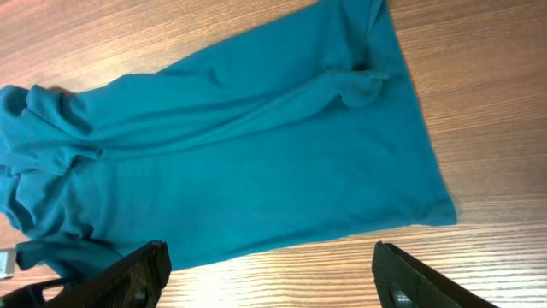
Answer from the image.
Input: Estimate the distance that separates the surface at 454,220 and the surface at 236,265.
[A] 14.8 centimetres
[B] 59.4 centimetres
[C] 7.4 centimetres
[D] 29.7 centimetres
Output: [D]
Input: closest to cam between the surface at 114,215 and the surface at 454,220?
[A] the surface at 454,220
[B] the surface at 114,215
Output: [A]
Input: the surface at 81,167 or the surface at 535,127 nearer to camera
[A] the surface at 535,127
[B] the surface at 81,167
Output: [A]
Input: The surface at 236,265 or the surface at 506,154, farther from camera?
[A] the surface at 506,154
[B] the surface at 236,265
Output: [B]
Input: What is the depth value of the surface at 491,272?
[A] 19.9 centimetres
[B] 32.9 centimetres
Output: [B]
